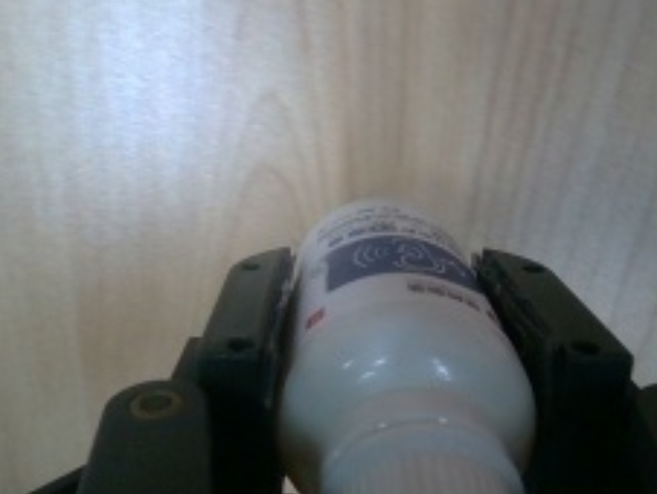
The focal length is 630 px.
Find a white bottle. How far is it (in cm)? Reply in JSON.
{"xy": [405, 399], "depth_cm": 7.1}
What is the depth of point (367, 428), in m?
0.068
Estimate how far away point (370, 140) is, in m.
0.134
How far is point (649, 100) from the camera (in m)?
0.128
